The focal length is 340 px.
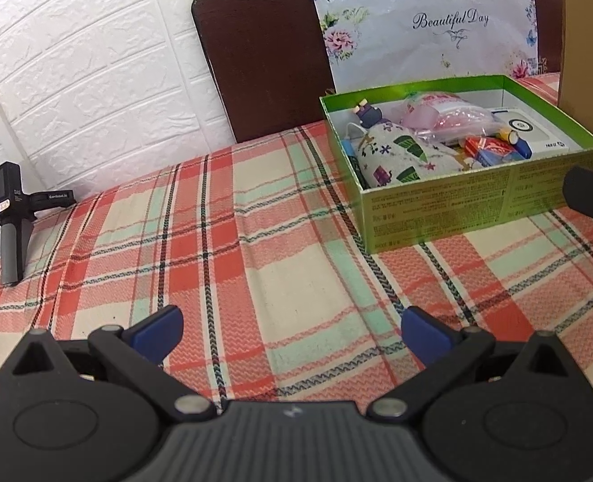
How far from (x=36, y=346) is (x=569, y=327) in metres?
0.300

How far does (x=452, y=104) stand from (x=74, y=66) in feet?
1.701

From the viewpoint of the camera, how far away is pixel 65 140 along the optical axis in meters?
0.437

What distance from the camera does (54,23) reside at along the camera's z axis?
0.314 m

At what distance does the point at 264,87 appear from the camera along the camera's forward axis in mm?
457

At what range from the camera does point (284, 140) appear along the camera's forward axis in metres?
0.467

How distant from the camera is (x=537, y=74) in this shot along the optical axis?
508mm

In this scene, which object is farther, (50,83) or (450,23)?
(450,23)

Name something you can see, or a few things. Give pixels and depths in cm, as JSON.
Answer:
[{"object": "brown board", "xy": [264, 58], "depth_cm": 42.6}, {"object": "red pack", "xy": [486, 149], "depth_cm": 29.0}, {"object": "green open box", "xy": [443, 210], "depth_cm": 25.2}, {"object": "pink plastic bag", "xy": [443, 116], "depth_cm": 30.0}, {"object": "plaid tablecloth", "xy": [255, 255], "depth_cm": 31.0}, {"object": "grip", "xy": [8, 219], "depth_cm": 36.1}]

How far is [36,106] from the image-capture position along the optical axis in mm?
385

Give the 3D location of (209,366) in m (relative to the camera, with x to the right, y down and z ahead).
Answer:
(-0.065, 0.095, 0.234)

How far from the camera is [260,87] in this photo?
0.455 metres

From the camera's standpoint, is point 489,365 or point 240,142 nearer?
point 489,365

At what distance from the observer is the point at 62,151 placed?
447 mm

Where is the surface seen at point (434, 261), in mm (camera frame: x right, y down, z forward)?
(113, 17, 259)

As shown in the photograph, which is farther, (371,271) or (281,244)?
(281,244)

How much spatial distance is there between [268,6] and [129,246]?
367mm

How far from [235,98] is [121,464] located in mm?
492
